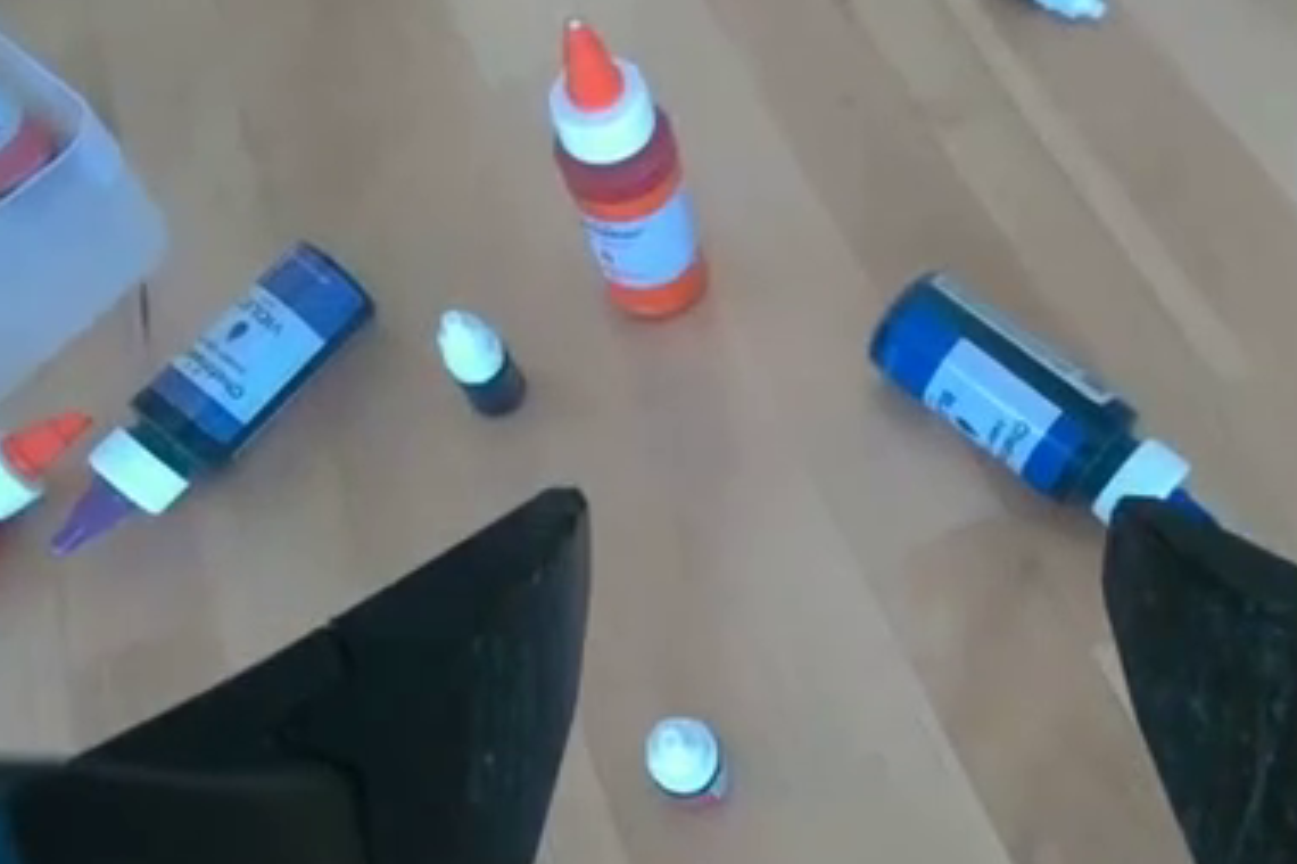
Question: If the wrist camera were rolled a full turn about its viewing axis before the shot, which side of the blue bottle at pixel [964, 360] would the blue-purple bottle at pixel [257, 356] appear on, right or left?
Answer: Left

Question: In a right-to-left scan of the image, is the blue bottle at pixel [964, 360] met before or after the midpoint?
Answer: Before

